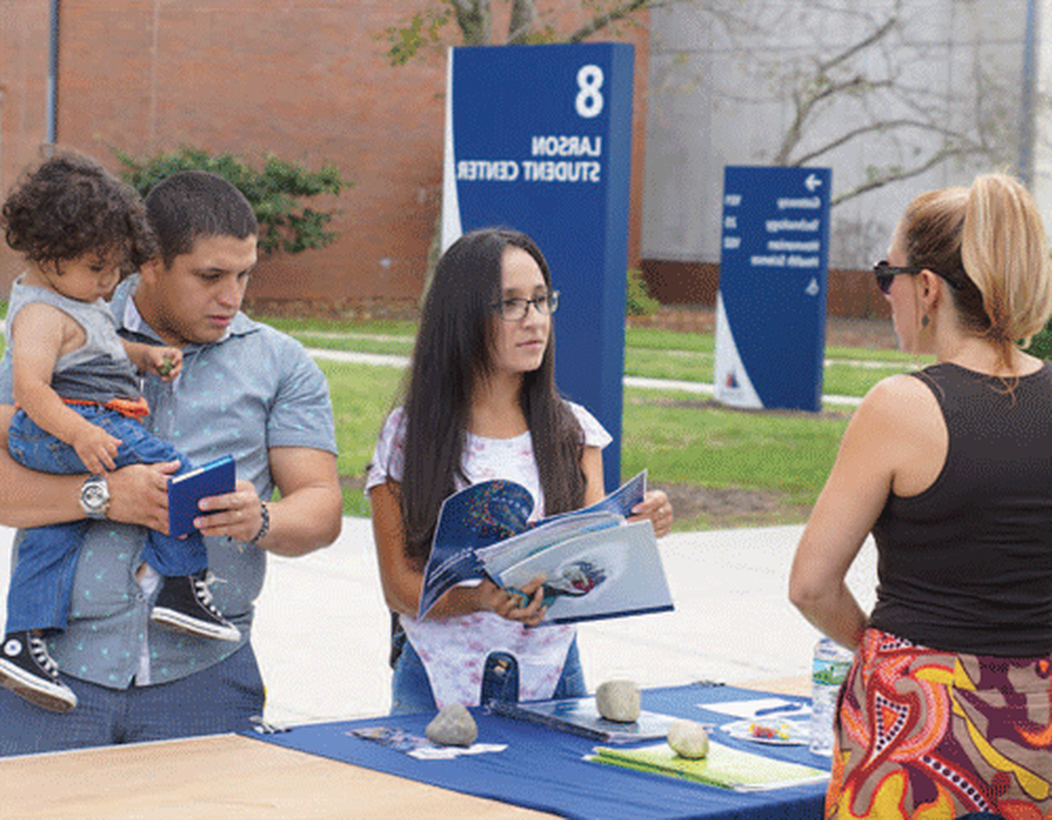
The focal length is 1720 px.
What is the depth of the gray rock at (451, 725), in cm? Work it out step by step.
Edges: (425, 729), (477, 729)
Actual span ≈ 9.9 cm
Span in pixels = 477 − 425 = 52 px
Depth = focal length × actual span ÷ span in pixels = 1720 × 9.9 ÷ 52 = 327.5 cm
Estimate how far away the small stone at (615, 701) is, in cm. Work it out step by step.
Edges: (595, 700), (640, 700)
Actual span ≈ 9.1 cm
Span in pixels = 640 − 595 = 45 px
Depth = focal length × actual span ÷ span in pixels = 1720 × 9.1 ÷ 45 = 347.8 cm
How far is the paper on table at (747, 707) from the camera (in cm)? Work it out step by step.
Edges: (707, 710), (809, 705)
Actual span ≈ 22.2 cm
Span in pixels = √((809 − 707)² + (710 − 705)²) = 102 px
Depth = focal length × actual span ÷ span in pixels = 1720 × 22.2 ÷ 102 = 374.4 cm
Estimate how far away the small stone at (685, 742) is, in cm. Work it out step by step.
Edges: (667, 740), (709, 740)
Actual span ≈ 7.7 cm
Span in pixels = 709 − 667 = 42 px
Depth = focal length × actual span ÷ span in pixels = 1720 × 7.7 ÷ 42 = 315.3 cm
